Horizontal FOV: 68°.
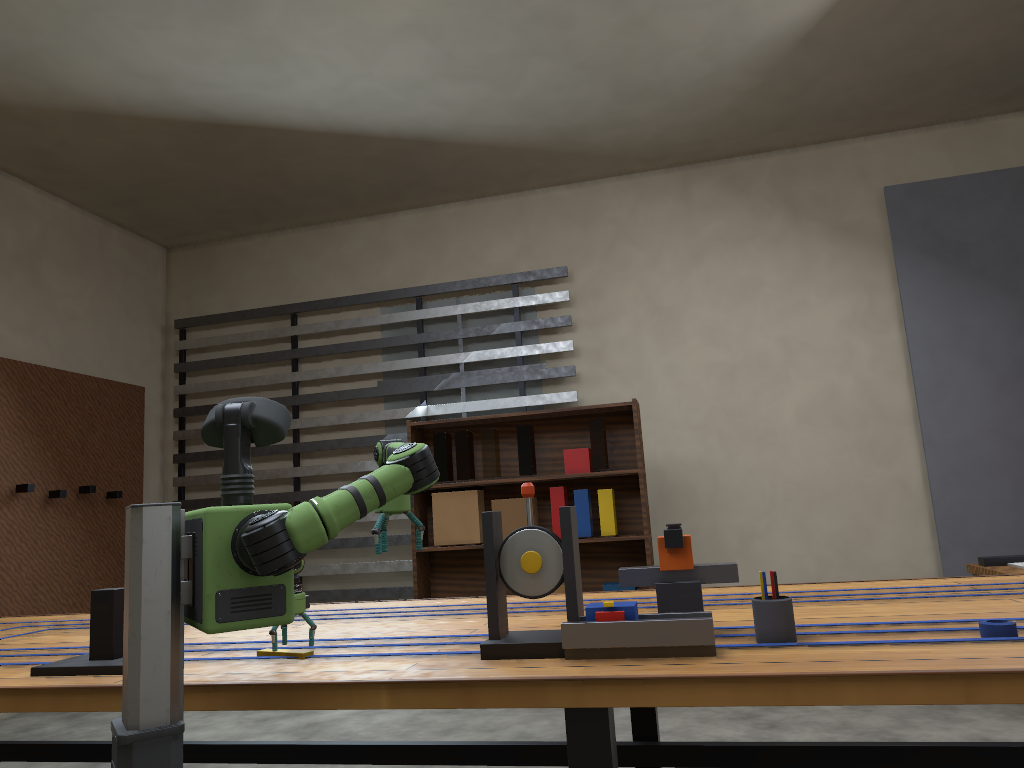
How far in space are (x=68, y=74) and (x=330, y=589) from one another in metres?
4.447

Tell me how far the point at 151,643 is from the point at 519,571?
936 mm

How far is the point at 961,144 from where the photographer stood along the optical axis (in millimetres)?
6149

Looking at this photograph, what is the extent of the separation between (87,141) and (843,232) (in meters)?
5.887

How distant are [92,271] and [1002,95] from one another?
24.937 feet

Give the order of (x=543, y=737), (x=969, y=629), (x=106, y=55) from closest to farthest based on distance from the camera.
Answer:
(x=969, y=629), (x=543, y=737), (x=106, y=55)

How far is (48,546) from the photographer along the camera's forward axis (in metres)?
5.901

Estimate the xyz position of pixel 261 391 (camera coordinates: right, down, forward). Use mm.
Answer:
(-2389, 72, 7296)

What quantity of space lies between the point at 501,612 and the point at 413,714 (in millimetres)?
3255

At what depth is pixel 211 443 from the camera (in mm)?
1612

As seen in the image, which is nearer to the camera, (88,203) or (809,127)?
(809,127)

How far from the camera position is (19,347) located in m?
5.947

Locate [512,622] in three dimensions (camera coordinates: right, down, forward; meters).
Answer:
(0.002, 0.804, 2.578)

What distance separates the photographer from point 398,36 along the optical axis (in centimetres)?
463.2

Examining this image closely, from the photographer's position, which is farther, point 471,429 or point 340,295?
point 340,295

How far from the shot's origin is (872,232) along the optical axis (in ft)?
20.367

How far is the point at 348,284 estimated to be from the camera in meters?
7.249

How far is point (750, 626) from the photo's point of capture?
7.015 feet

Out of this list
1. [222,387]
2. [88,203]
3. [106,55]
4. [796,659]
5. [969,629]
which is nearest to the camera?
[796,659]

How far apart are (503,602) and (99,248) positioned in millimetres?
6343

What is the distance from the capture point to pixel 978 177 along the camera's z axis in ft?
19.582

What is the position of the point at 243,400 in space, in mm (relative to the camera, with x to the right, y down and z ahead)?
(-564, 35, 1606)
